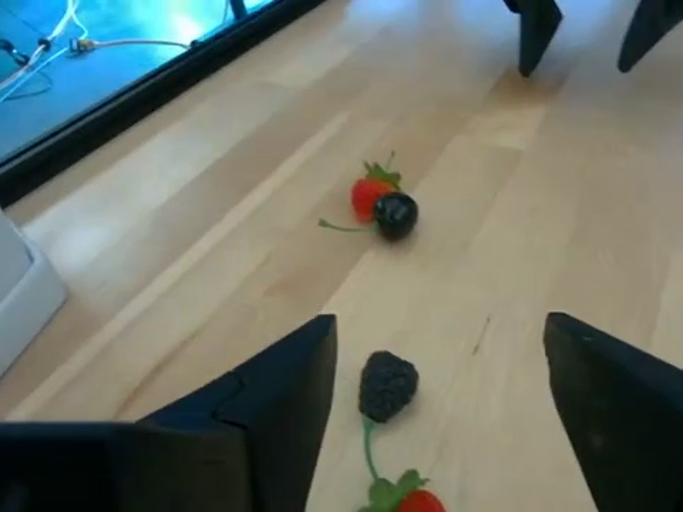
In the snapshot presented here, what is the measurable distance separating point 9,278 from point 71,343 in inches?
1.59

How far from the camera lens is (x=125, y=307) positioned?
24.1 centimetres

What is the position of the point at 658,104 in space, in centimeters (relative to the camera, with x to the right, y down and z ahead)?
(23.4, -11.3, 31.7)

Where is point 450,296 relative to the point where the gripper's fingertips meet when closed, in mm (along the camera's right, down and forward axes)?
(32, 0, 113)

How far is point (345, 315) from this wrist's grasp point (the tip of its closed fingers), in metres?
0.115

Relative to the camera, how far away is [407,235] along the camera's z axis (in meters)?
0.253

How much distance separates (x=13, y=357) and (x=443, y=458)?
19.8cm

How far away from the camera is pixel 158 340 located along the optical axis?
22.4 cm

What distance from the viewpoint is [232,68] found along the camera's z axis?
427mm

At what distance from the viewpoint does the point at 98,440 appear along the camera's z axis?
0.120 ft

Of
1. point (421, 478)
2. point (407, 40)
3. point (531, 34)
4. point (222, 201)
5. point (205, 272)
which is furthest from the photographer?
point (407, 40)

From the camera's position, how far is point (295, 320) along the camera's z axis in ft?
0.728

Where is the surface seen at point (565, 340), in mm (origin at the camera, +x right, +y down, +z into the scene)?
(45, 17, 88)

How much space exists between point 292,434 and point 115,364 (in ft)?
0.558

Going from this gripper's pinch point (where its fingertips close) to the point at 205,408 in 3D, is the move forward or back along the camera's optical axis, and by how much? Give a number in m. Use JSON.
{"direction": "back", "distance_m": 0.042}

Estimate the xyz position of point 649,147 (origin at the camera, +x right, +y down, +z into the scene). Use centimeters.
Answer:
(20.3, -7.2, 28.3)

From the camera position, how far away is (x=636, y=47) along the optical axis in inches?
10.63

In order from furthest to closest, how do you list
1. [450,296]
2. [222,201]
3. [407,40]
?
[407,40] > [222,201] > [450,296]

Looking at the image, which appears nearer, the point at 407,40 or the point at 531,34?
the point at 531,34

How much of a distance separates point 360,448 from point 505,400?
0.201 feet

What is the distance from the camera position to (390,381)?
0.575 ft

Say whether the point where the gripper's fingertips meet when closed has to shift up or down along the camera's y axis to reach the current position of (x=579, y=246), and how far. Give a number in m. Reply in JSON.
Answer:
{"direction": "up", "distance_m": 0.025}

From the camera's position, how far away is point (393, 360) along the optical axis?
18.3 cm

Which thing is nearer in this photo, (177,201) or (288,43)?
(177,201)

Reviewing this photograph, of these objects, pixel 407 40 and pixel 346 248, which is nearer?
pixel 346 248

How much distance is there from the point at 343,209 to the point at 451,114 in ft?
0.421

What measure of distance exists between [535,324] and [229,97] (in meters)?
0.306
